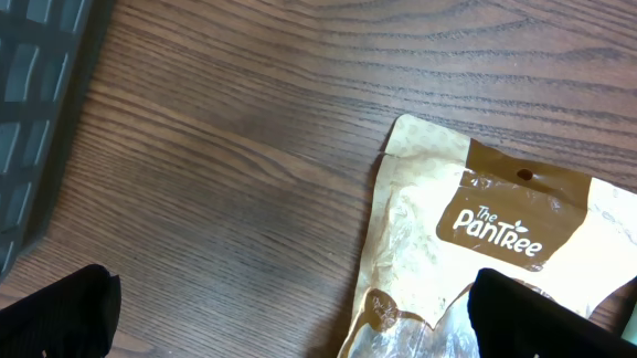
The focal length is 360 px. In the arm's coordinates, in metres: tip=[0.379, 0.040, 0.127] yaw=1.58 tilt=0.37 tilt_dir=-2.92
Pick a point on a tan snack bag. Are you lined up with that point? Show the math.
Tan snack bag: pixel (478, 209)
Going straight down, the gripper lands at: (301, 191)
Offset right in the picture ≈ 0.102 m
Offset up in the picture ≈ -0.004 m
Picture right, in the arm's axes = (cos(yaw), sin(yaw)) = (cos(1.58), sin(1.58)) = (-0.009, 1.000)
Picture up, in the arm's axes = (-sin(yaw), cos(yaw)) = (-1.000, -0.009)
Move = offset right · picture right + offset up · picture up = 0.102 · (-0.009, 1.000) + (-0.004) · (-1.000, -0.009) = (0.003, 0.102) m
Goal = tip + move = (0.379, 0.040) + (0.003, 0.102) = (0.382, 0.142) m
Length of the move = √(0.003² + 0.102²) = 0.102 m
Lined up (within 0.02 m)? 0.102 ≥ 0.02, so no
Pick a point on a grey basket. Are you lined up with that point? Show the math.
Grey basket: pixel (10, 4)
Going straight down, the gripper lands at: (301, 191)
Offset right in the picture ≈ -0.113 m
Offset up in the picture ≈ 0.089 m
Picture right, in the arm's axes = (cos(yaw), sin(yaw)) = (cos(1.58), sin(1.58)) = (-0.009, 1.000)
Picture up, in the arm's axes = (-sin(yaw), cos(yaw)) = (-1.000, -0.009)
Move = offset right · picture right + offset up · picture up = -0.113 · (-0.009, 1.000) + 0.089 · (-1.000, -0.009) = (-0.088, -0.114) m
Goal = tip + move = (0.379, 0.040) + (-0.088, -0.114) = (0.291, -0.074) m
Length of the move = √((-0.088)² + (-0.114)²) = 0.144 m
Lined up (within 0.02 m)? 0.144 ≥ 0.02, so no
